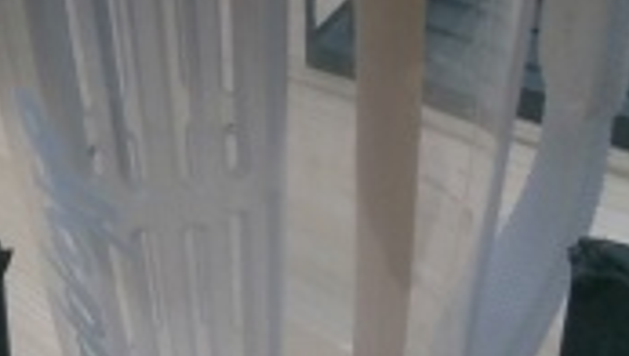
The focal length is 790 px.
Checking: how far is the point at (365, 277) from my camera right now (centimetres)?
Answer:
11.4 cm
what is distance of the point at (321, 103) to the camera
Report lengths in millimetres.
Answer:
101 mm
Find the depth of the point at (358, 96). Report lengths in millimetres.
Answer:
101 mm
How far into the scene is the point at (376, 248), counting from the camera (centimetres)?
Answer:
11.2 cm
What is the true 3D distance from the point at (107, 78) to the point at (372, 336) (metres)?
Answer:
0.055 m
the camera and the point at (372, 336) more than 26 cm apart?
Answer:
no
